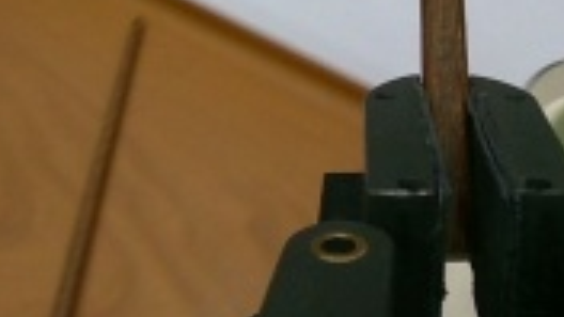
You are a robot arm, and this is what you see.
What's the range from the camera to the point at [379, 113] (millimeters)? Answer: about 96 mm
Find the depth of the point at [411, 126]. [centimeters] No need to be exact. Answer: about 9 cm
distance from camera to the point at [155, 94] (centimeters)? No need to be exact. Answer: about 33 cm
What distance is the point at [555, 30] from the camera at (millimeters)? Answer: about 324 mm
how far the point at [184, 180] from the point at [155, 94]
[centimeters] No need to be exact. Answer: about 5 cm
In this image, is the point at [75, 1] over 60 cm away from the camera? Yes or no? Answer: no
